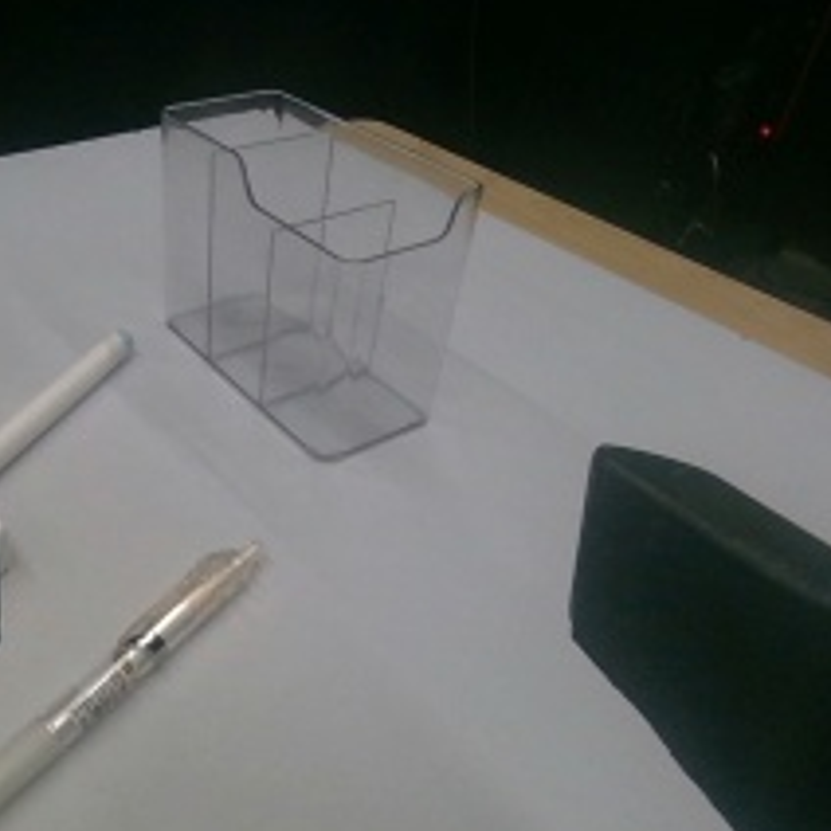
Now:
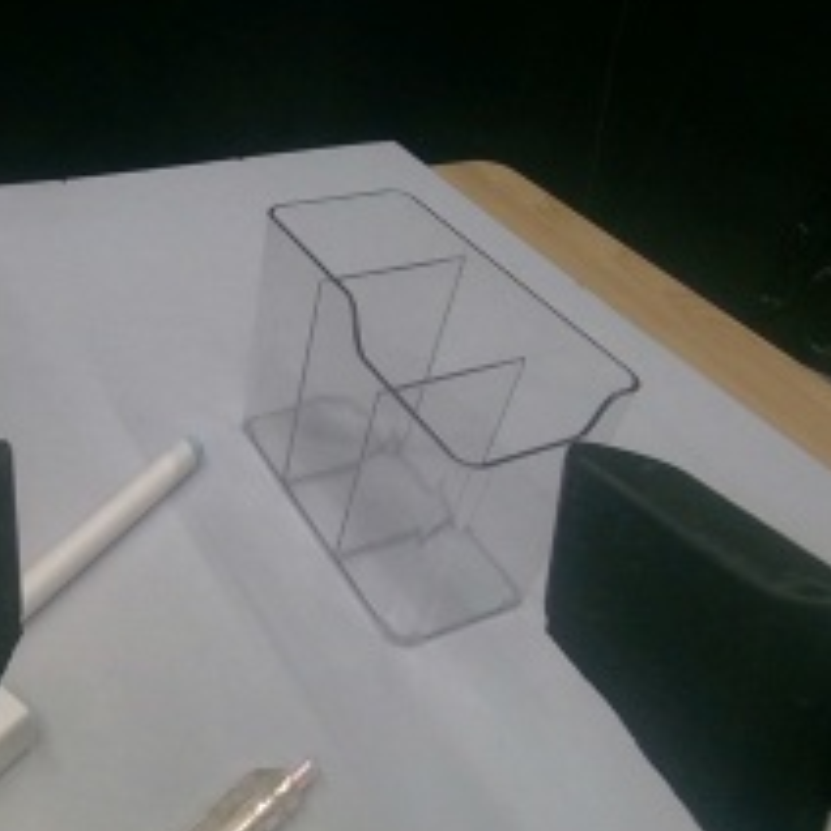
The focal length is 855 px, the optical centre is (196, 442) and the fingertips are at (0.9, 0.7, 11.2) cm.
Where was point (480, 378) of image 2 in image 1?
[362, 215]
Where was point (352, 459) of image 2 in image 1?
[264, 335]
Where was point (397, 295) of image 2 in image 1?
[285, 161]
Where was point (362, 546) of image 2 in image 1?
[282, 396]
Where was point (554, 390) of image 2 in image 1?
[423, 214]
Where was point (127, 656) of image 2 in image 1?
[85, 496]
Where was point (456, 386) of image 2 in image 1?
[343, 220]
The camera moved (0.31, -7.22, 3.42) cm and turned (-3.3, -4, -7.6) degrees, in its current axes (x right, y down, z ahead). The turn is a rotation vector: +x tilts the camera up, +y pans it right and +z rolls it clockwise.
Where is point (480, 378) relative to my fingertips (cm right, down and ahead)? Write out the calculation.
Same point in image 1: (362, 215)
Lens distortion: small
Without the rotation = (362, 215) rotated by (3.3, 4, 7.6) degrees = (461, 186)
Disparity in y = 186 - 378 = -192 px
Pixels from centre = 186 - 442 = -256 px
Depth = (focal length * move down - pixels from centre * move ahead) / disparity = (855 * (-7.22) - (-256) * 3.42) / (-192) = (-6173.1 - (-875.52)) / (-192) = -5297.58 / (-192) = 27.6 cm
Right of the camera = (x - centre x) * depth / focal length = (480 - 196) * 27.6 / 855 = 9.2 cm
Down from the camera = (y - centre y) * depth / focal length = (378 - 442) * 27.6 / 855 = -2.1 cm
Offset = (right, down, depth) - fingertips = (9.2, -2.1, 27.6) - (0.9, 0.7, 11.2) = (8.3, -2.8, 16.4) cm
Is that point where the fingertips would close? no
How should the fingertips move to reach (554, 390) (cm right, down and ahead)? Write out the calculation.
Same point in image 1: (423, 214)
Lens distortion: small
Without the rotation = (423, 214) rotated by (3.3, 4, 7.6) degrees = (525, 192)
Disparity in y = 192 - 390 = -198 px
Pixels from centre = 192 - 442 = -250 px
Depth = (focal length * move down - pixels from centre * move ahead) / disparity = (855 * (-7.22) - (-250) * 3.42) / (-198) = (-6173.1 - (-855)) / (-198) = -5318.1 / (-198) = 26.9 cm
Right of the camera = (x - centre x) * depth / focal length = (554 - 196) * 26.9 / 855 = 11.3 cm
Down from the camera = (y - centre y) * depth / focal length = (390 - 442) * 26.9 / 855 = -1.6 cm
Offset = (right, down, depth) - fingertips = (11.3, -1.6, 26.9) - (0.9, 0.7, 11.2) = (10.4, -2.3, 15.7) cm
Is that point where the fingertips would close? no
